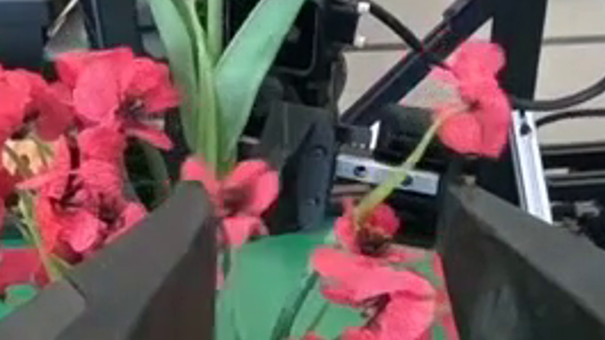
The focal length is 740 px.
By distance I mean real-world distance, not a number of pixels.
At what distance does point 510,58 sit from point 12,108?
1.647 ft

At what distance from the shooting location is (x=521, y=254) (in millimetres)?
82

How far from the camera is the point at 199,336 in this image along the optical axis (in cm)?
9.1

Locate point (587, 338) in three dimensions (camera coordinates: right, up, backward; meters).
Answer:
(0.026, -0.015, -0.070)

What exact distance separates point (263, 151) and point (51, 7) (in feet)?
2.220

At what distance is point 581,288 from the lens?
0.244ft

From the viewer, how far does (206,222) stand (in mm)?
92

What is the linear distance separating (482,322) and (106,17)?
1.748ft

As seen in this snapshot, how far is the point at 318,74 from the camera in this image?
34.8cm

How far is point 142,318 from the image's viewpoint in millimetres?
67

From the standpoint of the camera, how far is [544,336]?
7.8 centimetres

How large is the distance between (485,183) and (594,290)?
67.4cm

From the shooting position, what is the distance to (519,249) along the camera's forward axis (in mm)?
84

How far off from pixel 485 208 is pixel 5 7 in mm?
895

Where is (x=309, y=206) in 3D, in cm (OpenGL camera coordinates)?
(0.2, -1.5, -33.1)

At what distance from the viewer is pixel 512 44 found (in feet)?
2.096

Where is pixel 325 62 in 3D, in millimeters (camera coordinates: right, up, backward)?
(10, 51, -345)
